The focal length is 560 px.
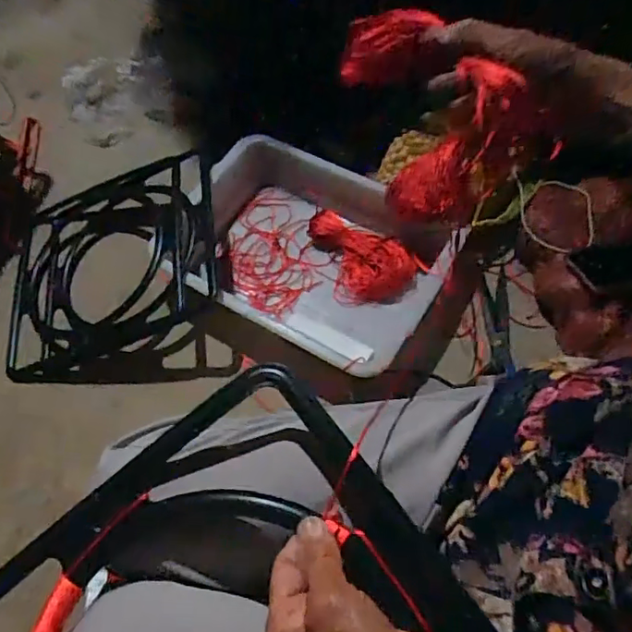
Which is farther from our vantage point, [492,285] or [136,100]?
[136,100]

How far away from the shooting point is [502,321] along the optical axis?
0.87 m

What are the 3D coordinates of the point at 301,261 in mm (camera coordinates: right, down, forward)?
(-24, -92, 938)

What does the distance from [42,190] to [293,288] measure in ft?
1.97

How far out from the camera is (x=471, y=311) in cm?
88.5

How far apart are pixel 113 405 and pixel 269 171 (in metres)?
0.46

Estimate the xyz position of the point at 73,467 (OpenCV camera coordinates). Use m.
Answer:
(-0.364, 0.228, 0.840)

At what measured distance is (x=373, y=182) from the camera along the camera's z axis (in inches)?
35.74

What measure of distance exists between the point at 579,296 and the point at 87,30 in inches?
52.78

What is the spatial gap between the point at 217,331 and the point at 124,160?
0.56 m

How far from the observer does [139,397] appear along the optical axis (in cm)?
86.4

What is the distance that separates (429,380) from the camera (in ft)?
2.71

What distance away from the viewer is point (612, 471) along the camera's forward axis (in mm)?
296

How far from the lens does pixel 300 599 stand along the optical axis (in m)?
0.30

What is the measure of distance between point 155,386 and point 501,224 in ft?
1.96

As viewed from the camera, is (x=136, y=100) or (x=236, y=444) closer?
(x=236, y=444)

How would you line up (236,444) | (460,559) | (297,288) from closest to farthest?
(460,559) → (236,444) → (297,288)

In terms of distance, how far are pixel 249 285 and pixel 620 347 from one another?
1.839 feet

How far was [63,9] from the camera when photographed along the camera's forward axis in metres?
1.39

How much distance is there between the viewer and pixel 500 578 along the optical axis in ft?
1.12

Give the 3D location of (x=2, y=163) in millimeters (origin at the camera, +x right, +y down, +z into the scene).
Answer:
(-632, -308, 1129)

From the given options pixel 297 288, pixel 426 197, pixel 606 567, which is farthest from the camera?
pixel 297 288

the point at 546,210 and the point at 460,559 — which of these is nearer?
the point at 460,559
